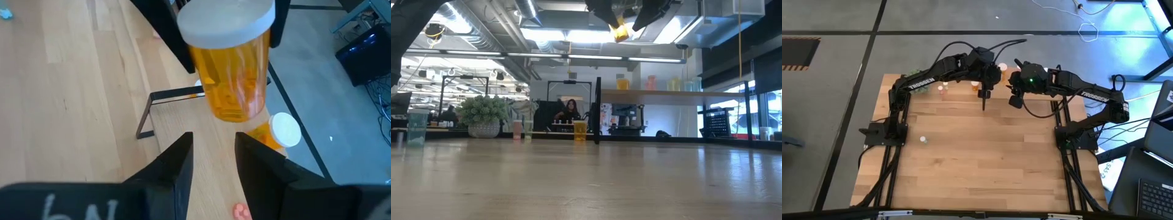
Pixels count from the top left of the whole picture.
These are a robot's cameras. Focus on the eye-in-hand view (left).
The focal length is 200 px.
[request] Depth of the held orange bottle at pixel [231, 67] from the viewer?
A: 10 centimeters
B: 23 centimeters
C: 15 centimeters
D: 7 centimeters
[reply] A
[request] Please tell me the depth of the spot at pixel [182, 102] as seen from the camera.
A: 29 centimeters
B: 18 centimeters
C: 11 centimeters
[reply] A
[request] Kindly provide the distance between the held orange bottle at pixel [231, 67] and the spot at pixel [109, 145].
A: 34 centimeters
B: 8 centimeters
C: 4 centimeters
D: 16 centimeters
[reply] A
